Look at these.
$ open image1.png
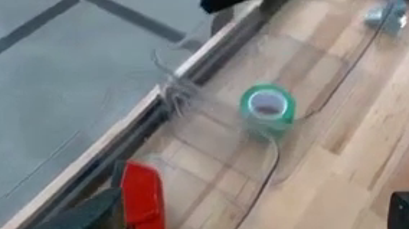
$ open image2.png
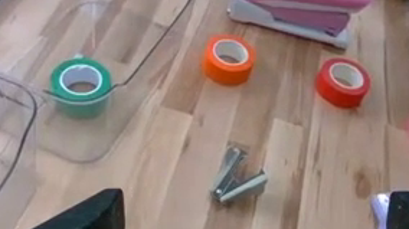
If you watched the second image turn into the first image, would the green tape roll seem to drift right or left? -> right
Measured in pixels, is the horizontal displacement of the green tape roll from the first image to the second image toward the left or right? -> left
